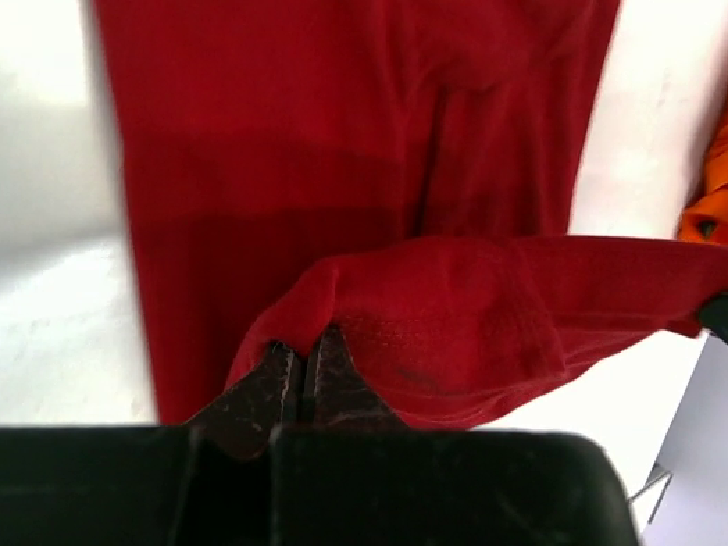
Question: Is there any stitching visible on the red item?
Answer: Yes, a line of stitching runs across the folded-over part.

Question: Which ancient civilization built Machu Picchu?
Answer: The Inca

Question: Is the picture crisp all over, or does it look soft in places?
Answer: It looks rather soft and a bit blurry in places.

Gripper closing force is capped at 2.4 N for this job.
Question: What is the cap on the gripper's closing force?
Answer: 2.4 N

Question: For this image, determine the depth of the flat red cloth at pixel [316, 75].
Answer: 185mm

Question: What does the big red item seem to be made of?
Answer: It seems to be made of soft woven or knitted fabric.

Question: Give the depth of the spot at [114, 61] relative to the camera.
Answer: 146mm

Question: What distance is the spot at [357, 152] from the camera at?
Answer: 205mm

